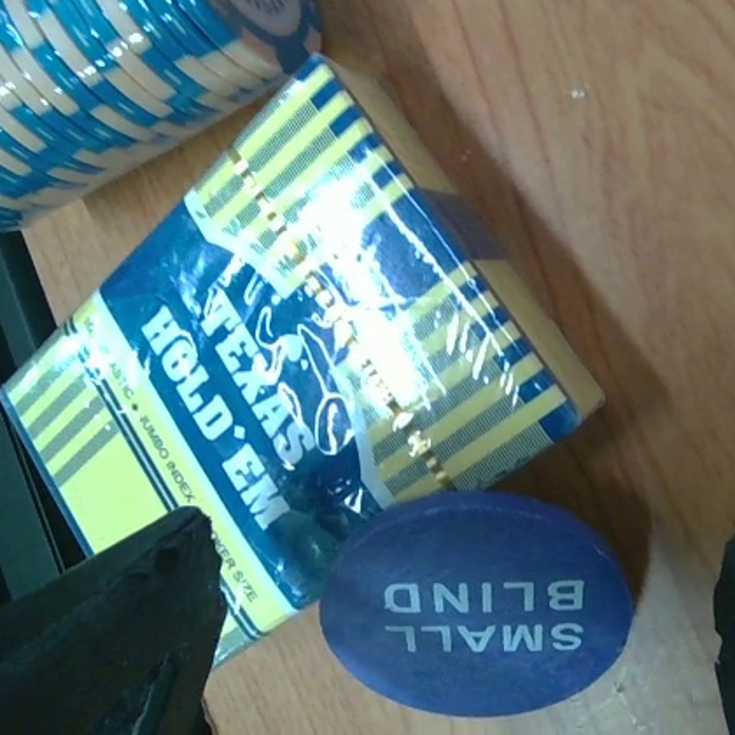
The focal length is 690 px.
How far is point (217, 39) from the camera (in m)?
0.093
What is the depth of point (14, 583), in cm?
16.3
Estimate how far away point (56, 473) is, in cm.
12.2
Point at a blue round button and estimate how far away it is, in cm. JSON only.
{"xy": [475, 604], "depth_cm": 9.9}
